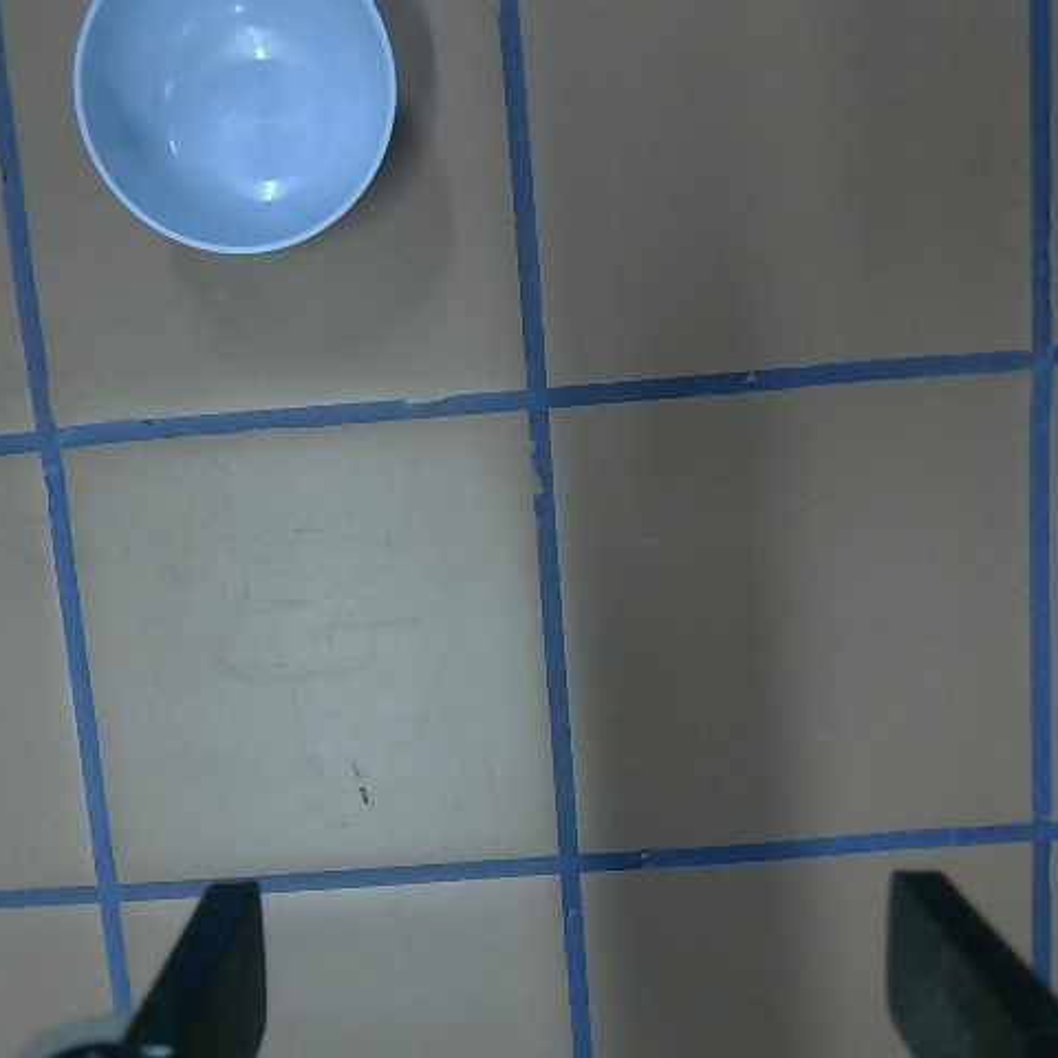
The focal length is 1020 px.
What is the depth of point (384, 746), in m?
0.521
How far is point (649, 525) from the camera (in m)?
0.502
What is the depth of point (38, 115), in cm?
48.2
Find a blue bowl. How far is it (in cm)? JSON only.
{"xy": [234, 120], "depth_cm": 47.1}
